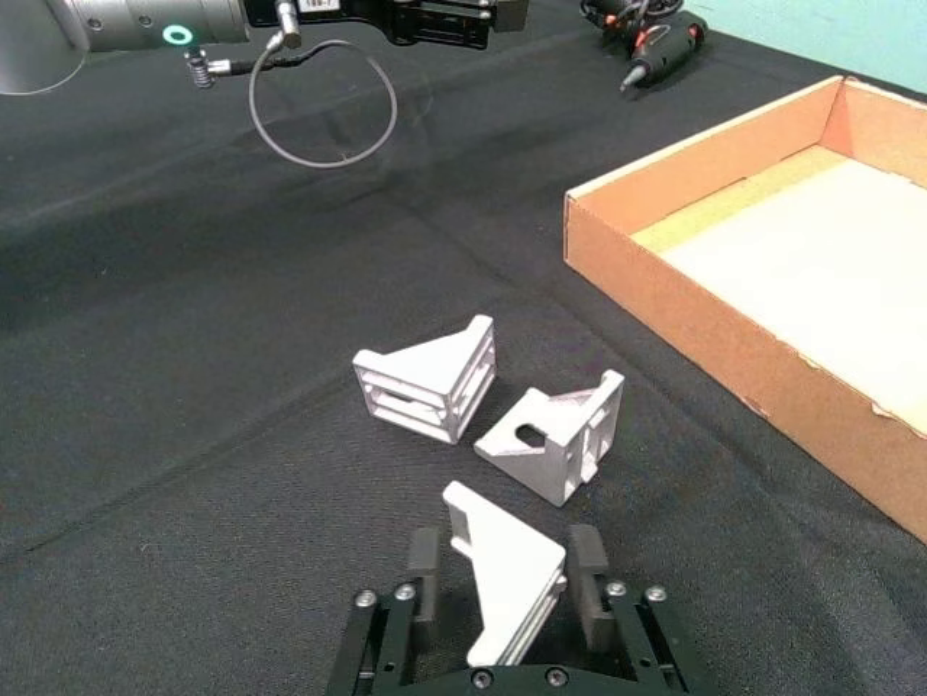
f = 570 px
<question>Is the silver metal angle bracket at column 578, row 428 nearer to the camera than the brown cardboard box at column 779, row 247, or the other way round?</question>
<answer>The silver metal angle bracket</answer>
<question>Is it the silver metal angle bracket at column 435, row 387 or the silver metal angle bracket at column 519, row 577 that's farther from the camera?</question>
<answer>The silver metal angle bracket at column 435, row 387</answer>
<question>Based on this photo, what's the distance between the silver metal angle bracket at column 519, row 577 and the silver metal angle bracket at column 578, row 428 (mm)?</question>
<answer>62 mm</answer>
